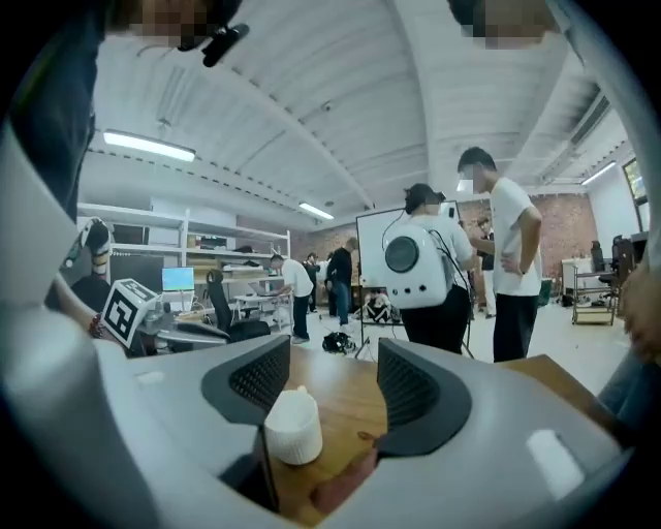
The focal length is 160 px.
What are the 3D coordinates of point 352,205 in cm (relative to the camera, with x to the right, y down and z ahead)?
(54.3, -152.0, 406.6)

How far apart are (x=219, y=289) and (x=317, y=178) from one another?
2561 mm

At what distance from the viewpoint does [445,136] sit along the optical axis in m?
1.539

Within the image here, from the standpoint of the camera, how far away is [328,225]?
4668mm

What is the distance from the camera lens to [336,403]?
0.287 m

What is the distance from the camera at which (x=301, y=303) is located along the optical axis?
88.34 inches

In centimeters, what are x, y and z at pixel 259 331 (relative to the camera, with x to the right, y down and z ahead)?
(-79.4, 76.3, 152.6)

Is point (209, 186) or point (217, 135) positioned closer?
point (217, 135)

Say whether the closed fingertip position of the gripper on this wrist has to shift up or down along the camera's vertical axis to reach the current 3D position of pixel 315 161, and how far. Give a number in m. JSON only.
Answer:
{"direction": "up", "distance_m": 1.735}

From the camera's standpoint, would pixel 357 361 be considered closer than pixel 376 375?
No

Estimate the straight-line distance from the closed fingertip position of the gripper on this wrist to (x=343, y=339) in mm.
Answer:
2167

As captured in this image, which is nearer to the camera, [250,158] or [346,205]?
[250,158]

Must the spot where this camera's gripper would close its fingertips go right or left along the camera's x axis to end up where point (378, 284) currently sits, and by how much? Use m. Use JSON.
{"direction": "right", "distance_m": 0.529}

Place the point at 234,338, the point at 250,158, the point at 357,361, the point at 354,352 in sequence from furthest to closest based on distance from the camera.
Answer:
1. the point at 250,158
2. the point at 354,352
3. the point at 234,338
4. the point at 357,361

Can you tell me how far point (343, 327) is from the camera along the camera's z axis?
283.6cm

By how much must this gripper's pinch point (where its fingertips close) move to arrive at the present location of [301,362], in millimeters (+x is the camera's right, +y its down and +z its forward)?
(-103, 299, 376)

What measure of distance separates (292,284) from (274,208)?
248.3 cm

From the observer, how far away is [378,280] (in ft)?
5.662

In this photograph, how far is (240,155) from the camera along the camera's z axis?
197.7 centimetres

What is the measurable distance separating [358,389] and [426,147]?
2.908m

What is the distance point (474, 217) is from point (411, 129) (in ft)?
8.202

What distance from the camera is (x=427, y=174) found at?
99.10 inches

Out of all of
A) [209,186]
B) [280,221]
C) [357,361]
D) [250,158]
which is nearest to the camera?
[357,361]

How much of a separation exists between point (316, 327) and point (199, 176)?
3623 mm

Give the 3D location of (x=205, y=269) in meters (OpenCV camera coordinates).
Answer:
(-1.807, 0.113, 1.846)

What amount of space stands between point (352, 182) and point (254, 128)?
1.930 meters

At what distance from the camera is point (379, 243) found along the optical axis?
175.0cm
